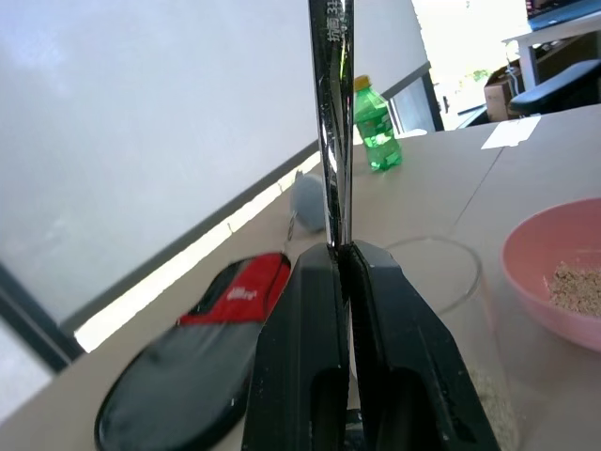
The range offset of the spot at pixel column 74, row 335 beyond the spot at pixel column 585, row 212 is 35.5 cm.
The camera sees the spot at pixel column 305, row 214 at a depth of 53.0 cm.
The vector from the spot at pixel column 451, row 226 to the spot at pixel column 74, row 335 has a length of 62.7 cm.
The spot at pixel column 368, row 112 lies at roughly 60.4 cm from the camera.
From the camera, the spot at pixel column 504, row 128 is more distant than the spot at pixel column 451, row 226 by 17.6 cm.
Straight-line distance, the spot at pixel column 504, row 128 to the spot at pixel column 585, row 212: 36.6 cm.
Judging by eye, the spot at pixel column 375, row 116 is 60.5 cm from the camera.
